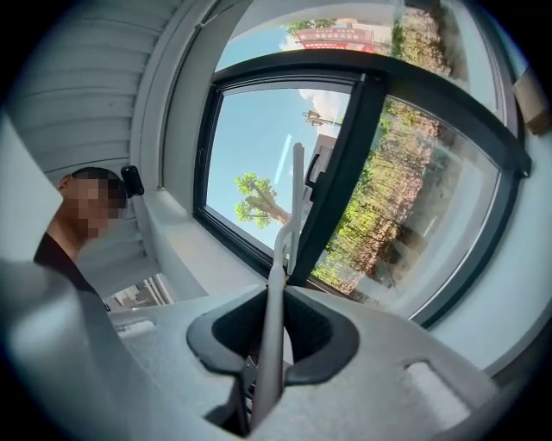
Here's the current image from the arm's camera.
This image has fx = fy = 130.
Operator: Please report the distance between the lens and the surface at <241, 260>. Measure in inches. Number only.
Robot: 24.9
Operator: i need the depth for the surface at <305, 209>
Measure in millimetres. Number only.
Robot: 490
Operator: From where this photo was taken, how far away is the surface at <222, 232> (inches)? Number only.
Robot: 27.7
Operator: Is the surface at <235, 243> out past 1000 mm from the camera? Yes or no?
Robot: No.
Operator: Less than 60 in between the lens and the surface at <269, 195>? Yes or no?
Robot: Yes.
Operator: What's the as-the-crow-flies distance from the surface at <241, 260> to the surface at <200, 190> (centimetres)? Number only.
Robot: 51.4
